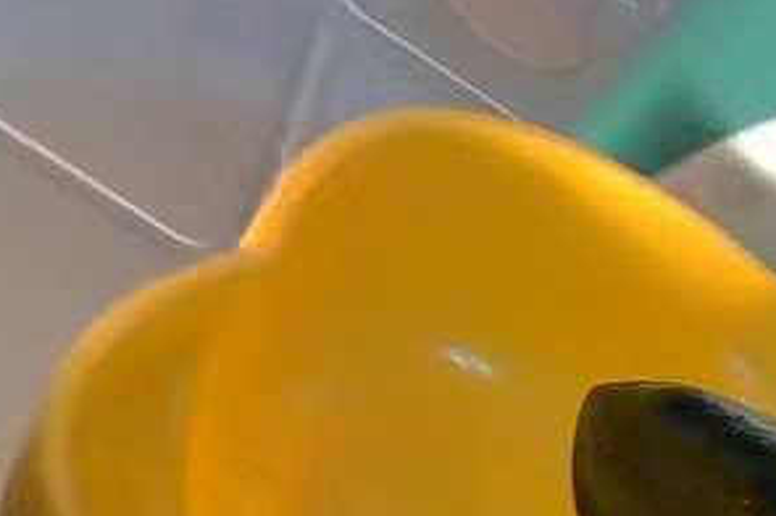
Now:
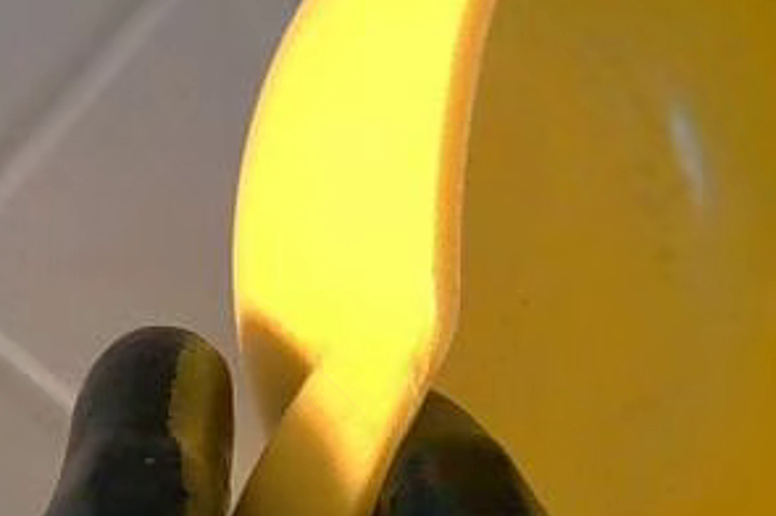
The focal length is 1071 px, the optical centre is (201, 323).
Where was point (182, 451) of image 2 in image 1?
on the gripper
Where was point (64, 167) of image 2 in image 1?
out of view
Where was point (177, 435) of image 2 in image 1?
on the gripper
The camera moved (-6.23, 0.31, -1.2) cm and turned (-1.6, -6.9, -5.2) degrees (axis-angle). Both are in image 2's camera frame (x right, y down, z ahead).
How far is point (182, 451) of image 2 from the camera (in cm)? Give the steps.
In image 1: it moves with the camera, so can't triangulate
Depth by eye ≈ 7.2 cm
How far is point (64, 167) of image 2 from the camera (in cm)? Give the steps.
In image 1: out of view, so can't triangulate
Depth by eye ≈ 16.5 cm
